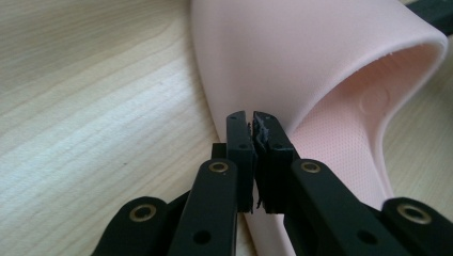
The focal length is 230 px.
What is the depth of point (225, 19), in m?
0.111
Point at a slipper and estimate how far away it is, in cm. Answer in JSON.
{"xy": [316, 86], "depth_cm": 8.5}
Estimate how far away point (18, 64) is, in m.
0.114
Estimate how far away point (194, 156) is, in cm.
13.2
